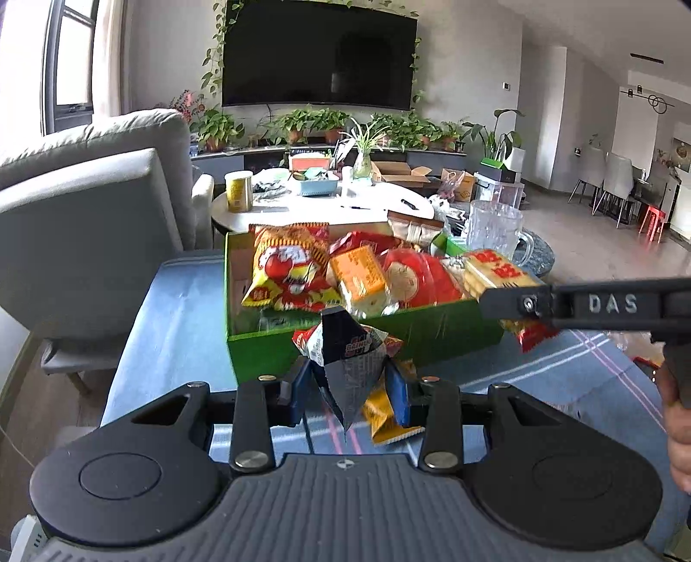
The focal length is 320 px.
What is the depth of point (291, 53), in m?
2.016
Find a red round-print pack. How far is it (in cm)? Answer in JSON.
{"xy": [415, 277], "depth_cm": 33.5}
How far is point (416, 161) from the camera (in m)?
2.645
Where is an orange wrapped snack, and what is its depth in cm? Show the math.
Pixel: (358, 274)
Opposite edges: (340, 292), (384, 274)
Size in pixels = √((384 - 340)² + (292 - 274)²) = 48 px
Real size ≈ 4.4 cm
Distance from the camera = focal length · real size / size in pixels = 320 · 4.4 / 48 = 29.3 cm
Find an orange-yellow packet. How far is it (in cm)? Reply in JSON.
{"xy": [382, 415], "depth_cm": 23.3}
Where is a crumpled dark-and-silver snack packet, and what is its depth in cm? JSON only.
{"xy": [345, 358], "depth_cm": 13.1}
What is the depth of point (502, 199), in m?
2.634
